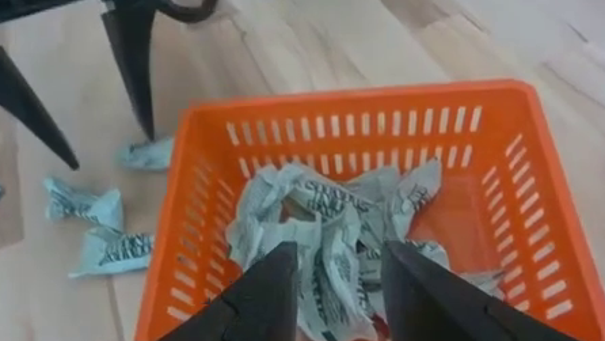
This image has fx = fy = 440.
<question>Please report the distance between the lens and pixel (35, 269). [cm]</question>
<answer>Around 23.2 cm</answer>
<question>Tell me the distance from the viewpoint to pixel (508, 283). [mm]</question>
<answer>Around 188 mm</answer>
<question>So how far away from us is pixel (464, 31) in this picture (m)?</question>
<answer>Around 0.287 m</answer>
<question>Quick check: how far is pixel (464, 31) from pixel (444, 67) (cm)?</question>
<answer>Around 3.4 cm</answer>
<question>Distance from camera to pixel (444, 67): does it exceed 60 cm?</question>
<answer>No</answer>
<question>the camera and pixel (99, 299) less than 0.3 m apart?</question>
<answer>Yes</answer>
